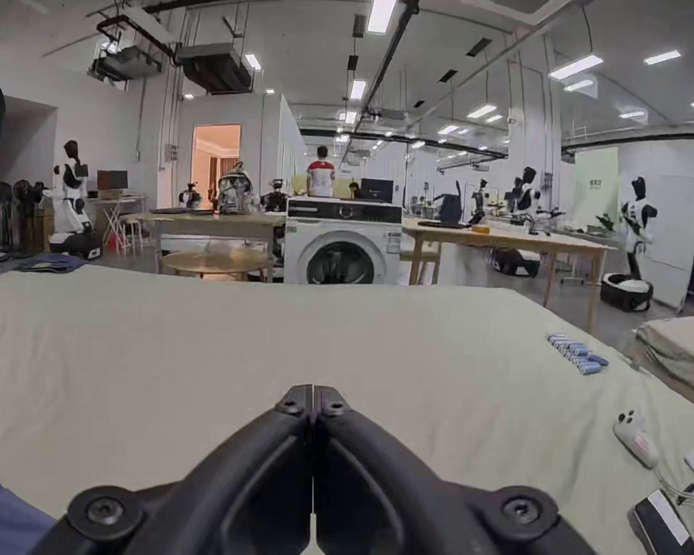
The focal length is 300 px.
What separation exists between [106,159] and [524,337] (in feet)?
21.480

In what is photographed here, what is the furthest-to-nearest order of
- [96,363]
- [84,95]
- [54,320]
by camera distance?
[84,95], [54,320], [96,363]

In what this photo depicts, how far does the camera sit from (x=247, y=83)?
533.4 centimetres

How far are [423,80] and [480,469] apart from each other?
406.14 inches

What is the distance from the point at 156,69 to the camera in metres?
4.155

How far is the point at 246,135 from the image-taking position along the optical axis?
225.18 inches

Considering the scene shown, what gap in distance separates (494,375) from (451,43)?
8622 millimetres

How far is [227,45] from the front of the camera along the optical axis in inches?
154.02

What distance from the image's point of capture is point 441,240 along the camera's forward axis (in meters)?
1.570

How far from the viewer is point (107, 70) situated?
3.514 metres

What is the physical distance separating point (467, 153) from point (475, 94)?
186.8cm

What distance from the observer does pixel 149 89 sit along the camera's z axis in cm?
448.6

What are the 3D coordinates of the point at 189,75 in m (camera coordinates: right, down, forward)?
(-2.900, -3.817, 4.262)

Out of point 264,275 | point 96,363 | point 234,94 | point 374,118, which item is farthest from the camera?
point 374,118

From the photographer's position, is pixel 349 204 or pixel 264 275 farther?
pixel 264 275

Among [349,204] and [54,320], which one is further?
[349,204]

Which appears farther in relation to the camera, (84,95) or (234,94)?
(234,94)

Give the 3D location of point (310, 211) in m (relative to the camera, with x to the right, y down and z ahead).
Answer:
(-0.179, -0.324, 1.449)

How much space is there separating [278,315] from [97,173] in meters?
5.409

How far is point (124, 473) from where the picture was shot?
235 mm

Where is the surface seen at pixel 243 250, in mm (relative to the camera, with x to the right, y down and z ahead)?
(-748, -190, 2085)

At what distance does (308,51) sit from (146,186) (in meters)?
5.899

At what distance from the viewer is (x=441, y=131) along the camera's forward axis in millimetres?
8106
